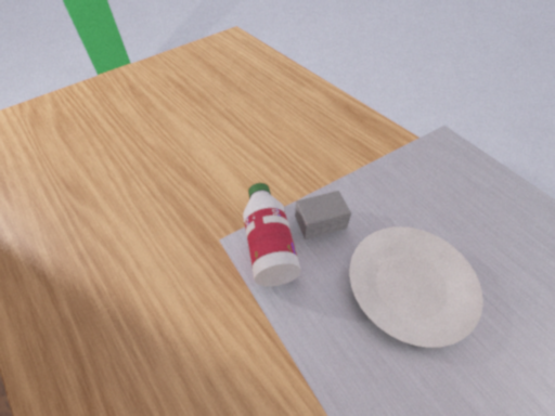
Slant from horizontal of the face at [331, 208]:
0°
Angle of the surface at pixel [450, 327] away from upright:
69°
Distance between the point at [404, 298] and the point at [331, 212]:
5.2 inches
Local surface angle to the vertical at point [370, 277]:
64°
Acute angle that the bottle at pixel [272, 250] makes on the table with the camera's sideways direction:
78°
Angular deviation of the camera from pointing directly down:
37°
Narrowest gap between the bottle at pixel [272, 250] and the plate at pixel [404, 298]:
2.3 inches
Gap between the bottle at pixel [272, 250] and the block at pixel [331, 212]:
0.7 inches
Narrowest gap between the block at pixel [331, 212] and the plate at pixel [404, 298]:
1.2 inches
